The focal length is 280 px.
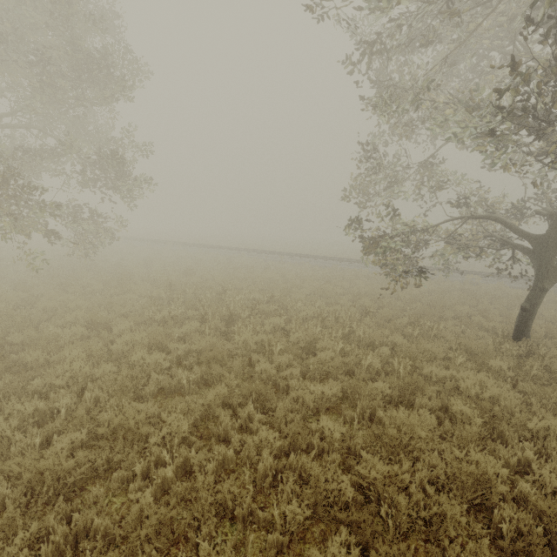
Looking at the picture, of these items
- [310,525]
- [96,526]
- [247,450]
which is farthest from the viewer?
[247,450]

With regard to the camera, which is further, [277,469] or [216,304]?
[216,304]

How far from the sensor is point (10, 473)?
10.9ft

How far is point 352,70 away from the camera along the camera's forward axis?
27.9ft

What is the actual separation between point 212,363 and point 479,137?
28.0 ft

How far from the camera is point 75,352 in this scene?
6.12 m

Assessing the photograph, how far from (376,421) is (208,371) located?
12.0ft

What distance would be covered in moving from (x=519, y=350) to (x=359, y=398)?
227 inches

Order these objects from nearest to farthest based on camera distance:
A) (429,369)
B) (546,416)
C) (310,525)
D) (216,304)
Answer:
(310,525) → (546,416) → (429,369) → (216,304)

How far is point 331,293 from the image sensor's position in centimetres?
1363

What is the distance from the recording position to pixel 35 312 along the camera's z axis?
8.85 m

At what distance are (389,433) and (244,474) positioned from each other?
7.40 ft

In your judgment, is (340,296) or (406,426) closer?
(406,426)

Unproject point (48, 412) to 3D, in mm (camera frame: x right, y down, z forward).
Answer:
(-3742, 2186, 4527)

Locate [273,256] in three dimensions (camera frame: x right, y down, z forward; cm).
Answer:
(-45, -207, 2592)

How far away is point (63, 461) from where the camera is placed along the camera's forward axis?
3443mm

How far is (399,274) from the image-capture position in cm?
926

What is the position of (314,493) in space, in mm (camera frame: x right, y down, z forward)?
(468, 2782, 3611)

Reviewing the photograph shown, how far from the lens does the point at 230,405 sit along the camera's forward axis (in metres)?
5.44

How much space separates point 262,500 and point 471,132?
9.30m

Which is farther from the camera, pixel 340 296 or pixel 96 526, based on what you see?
pixel 340 296

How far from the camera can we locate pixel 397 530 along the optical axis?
3504 millimetres
